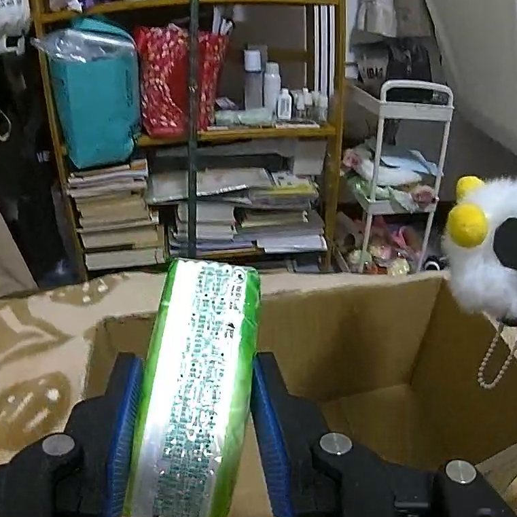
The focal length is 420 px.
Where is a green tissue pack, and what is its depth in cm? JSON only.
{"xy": [195, 399], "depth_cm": 9.9}
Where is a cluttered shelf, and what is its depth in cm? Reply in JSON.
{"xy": [202, 100], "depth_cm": 89.7}
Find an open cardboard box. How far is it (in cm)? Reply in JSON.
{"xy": [426, 359], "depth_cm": 28.5}
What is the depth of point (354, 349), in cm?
28.2
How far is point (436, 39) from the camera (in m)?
0.906
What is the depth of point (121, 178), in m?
0.950
